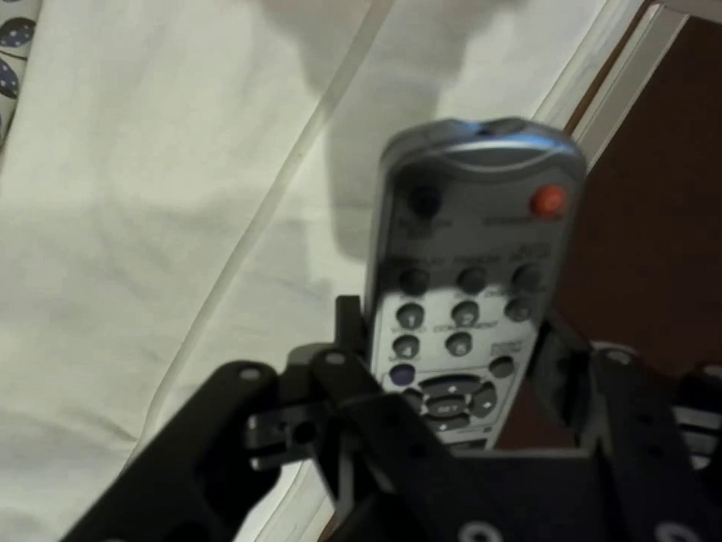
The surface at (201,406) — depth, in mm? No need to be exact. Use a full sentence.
In camera coordinates, the surface at (201,406) has a depth of 105 millimeters.
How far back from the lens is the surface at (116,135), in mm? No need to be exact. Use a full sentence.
The estimated depth of the surface at (116,135) from the camera is 261 millimeters.
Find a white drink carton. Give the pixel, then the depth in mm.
The camera can't see the white drink carton from here.
